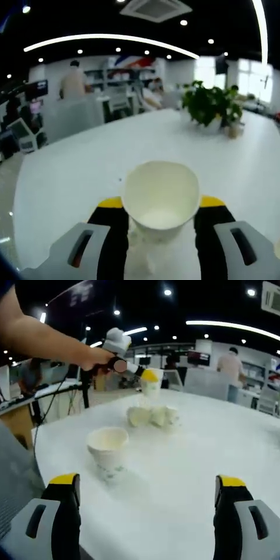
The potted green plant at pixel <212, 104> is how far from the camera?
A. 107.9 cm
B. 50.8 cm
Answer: B
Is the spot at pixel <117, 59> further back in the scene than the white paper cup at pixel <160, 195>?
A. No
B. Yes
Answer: B
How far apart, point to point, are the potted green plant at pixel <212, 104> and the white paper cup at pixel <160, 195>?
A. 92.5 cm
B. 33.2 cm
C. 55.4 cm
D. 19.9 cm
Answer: C
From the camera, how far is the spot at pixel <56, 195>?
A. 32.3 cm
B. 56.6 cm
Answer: A
